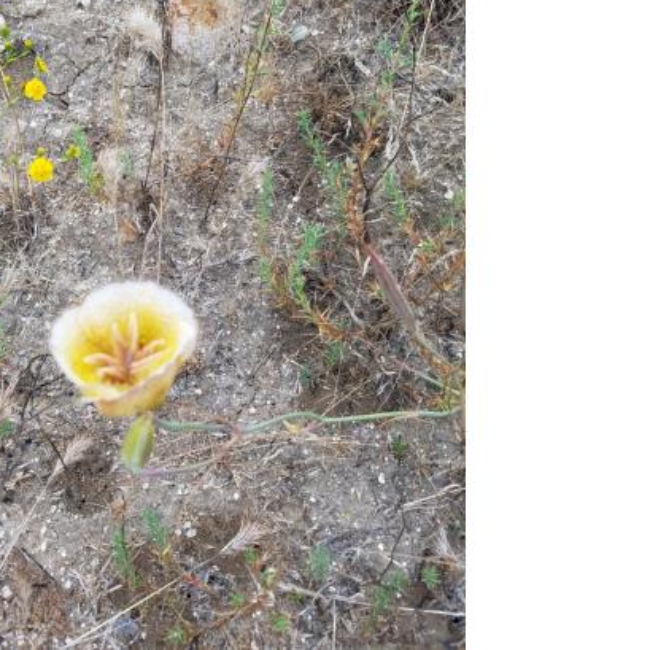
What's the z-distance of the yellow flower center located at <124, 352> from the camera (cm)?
The depth is 46.9 centimetres.
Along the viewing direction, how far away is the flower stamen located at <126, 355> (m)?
Roughly 0.468 metres from the viewpoint.
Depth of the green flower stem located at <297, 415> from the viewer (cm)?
Roughly 49.4 centimetres from the viewpoint.
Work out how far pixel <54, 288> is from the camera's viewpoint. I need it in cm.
Pixel <54, 288> sits about 51.1 centimetres away.
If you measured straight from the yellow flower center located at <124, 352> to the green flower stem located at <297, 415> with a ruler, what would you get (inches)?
Best guess: 2.9 inches.
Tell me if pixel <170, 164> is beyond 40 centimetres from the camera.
yes
